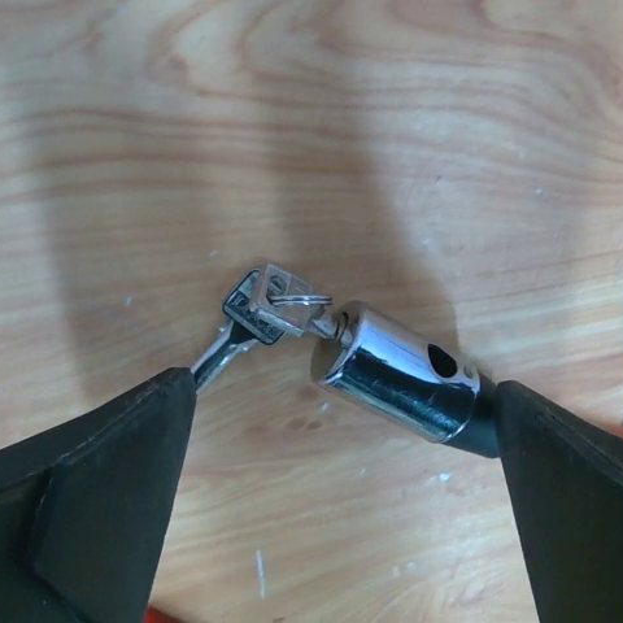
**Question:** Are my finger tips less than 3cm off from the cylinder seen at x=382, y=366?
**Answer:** Yes

